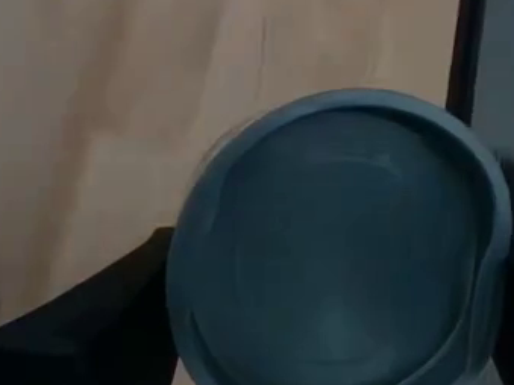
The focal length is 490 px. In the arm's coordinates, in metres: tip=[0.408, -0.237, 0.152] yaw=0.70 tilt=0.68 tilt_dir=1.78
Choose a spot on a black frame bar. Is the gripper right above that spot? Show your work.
Black frame bar: pixel (466, 18)
Spot straight below the gripper: (341, 258)
Offset right in the picture ≈ 0.163 m
Offset up in the picture ≈ 0.172 m
Picture right, in the arm's axes = (cos(yaw), sin(yaw)) = (cos(0.70), sin(0.70)) = (0.765, 0.644)
Picture up, in the arm's axes = (-sin(yaw), cos(yaw)) = (-0.644, 0.765)
Move = offset right * picture right + offset up * picture up = 0.163 * (0.765, 0.644) + 0.172 * (-0.644, 0.765) = (0.014, 0.237) m
Goal = tip + move = (0.408, -0.237) + (0.014, 0.237) = (0.422, 0.000) m
Distance to move = sqrt(0.014^2 + 0.237^2) = 0.237 m
Lined up (within 0.02 m)? 0.237 >= 0.02, so no
